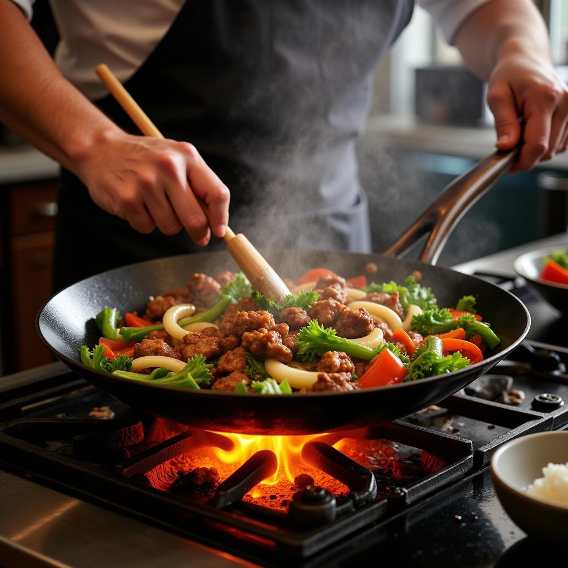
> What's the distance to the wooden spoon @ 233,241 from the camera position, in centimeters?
Depth: 95.4 cm.
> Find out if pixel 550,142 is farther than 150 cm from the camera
Nope.
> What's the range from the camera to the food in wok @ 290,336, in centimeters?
Estimated at 89.1 cm.
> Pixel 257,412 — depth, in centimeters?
Its depth is about 75.5 cm.
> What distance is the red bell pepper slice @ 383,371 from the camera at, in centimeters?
It's 82.8 cm away.
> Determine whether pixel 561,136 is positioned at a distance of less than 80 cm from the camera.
Nope.
